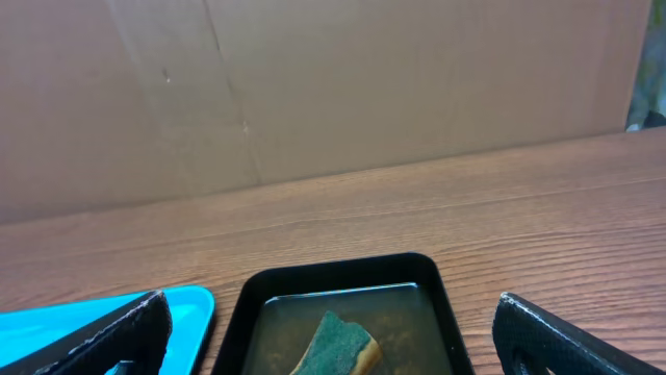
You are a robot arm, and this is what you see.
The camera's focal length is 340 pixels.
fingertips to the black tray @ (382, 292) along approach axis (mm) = 196
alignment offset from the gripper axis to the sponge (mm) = 10 right, then 157 down
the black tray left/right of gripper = right
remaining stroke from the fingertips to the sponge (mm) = 113
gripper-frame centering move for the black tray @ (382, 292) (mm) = 52 right, then 170 down
